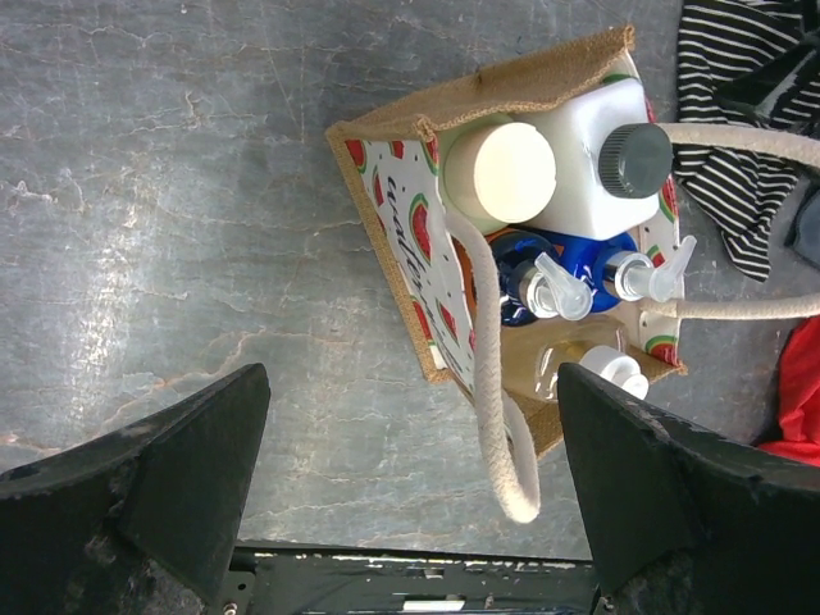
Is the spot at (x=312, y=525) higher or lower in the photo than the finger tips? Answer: Lower.
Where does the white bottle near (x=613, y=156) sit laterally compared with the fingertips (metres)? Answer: Right by 0.10 metres.
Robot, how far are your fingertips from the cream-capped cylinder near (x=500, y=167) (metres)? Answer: 0.13 metres.
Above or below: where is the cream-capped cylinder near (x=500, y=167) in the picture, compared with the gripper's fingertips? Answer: Above.
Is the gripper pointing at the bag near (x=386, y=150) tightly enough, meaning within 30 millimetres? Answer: No.
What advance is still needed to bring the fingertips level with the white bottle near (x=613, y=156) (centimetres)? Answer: 12 centimetres.
